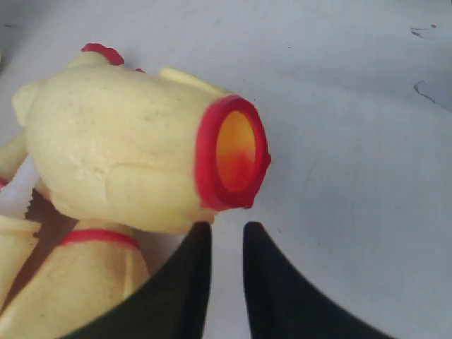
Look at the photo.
[request] Robot, how far forward along the approach axis is the white ribbed tube from your fingertips?
[reply] ~8.1 cm.
[request] How much left-right adjustment before the fingers are lined up with the white ribbed tube?
[reply] Left 12.2 cm.
